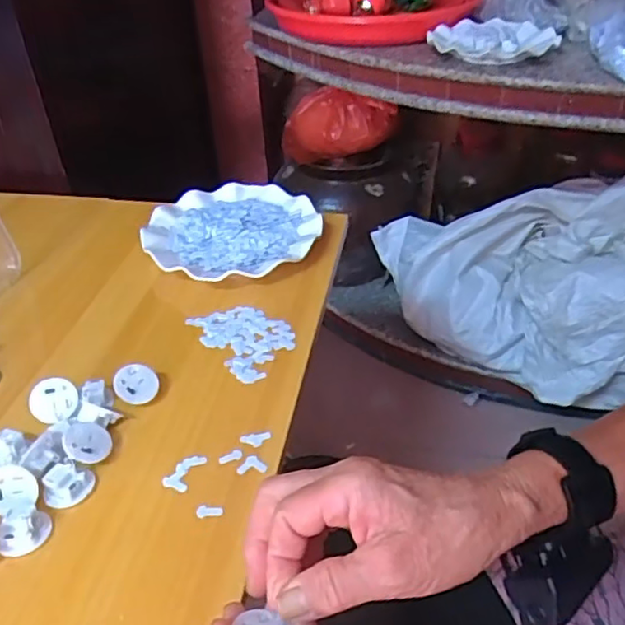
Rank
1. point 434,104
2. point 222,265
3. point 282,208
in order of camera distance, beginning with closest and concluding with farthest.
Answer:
point 222,265
point 282,208
point 434,104

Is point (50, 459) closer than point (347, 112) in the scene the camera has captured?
Yes

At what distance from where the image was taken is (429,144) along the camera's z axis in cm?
136.9

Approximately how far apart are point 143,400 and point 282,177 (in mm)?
836

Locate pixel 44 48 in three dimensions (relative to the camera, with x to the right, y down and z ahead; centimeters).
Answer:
(-45.8, -45.3, 107.4)

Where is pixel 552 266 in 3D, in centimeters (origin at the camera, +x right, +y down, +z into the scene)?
(39.6, -7.6, 101.5)

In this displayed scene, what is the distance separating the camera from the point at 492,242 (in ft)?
3.506

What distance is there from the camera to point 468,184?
4.467 ft

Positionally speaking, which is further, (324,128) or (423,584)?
(324,128)

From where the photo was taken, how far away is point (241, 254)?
628 millimetres

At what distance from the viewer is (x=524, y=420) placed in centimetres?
112.4

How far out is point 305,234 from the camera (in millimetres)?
655

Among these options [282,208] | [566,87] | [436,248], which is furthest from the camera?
[436,248]

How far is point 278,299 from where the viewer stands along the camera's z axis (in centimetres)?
59.5

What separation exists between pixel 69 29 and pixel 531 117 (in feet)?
2.621

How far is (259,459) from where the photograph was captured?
44.4 cm

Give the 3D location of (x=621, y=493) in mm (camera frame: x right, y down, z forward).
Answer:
(172, 101, 346)

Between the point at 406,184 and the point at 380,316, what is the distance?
0.276 m

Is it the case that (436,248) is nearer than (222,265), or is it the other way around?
(222,265)

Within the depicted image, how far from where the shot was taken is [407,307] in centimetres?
113.2

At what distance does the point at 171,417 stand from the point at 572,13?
0.840m

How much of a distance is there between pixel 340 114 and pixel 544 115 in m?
0.397

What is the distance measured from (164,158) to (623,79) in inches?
32.91
